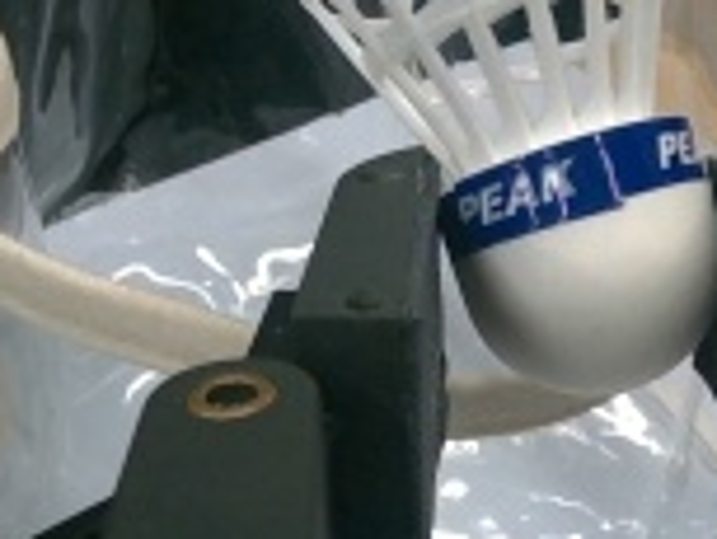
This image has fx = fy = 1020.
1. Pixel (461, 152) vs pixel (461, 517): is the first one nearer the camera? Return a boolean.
true
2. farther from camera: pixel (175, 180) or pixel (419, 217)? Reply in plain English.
Probably pixel (175, 180).
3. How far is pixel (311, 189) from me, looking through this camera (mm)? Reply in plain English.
I'd say 472 millimeters.
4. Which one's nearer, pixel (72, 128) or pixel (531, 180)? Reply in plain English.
That's pixel (531, 180).
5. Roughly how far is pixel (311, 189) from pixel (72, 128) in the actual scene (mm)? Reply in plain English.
It's about 125 millimeters.
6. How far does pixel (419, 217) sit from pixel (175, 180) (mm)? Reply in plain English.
Straight line: 403 millimeters.
